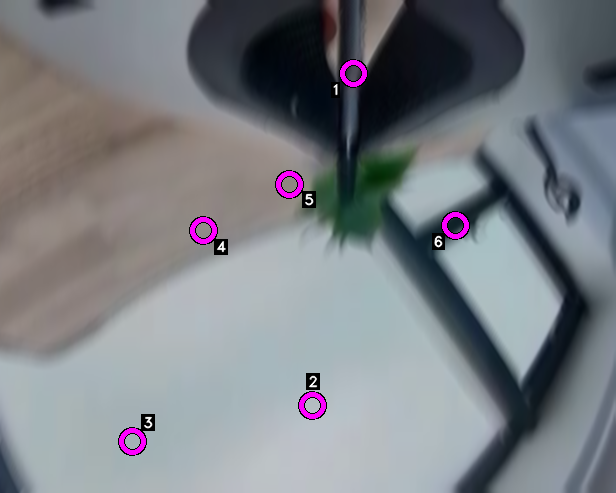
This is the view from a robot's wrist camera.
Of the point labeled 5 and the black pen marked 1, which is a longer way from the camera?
The point labeled 5 is deeper.

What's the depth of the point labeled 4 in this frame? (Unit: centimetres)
Its depth is about 40.4 cm.

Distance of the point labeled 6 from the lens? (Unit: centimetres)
107.7 cm from the camera.

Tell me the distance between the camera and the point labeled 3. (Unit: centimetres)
Roughly 57.2 cm from the viewpoint.

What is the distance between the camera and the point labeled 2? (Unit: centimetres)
Roughly 70.2 cm.

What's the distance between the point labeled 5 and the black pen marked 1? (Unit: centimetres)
About 34.2 cm apart.

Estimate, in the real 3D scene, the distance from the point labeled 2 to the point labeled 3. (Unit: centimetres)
Roughly 55.2 cm.

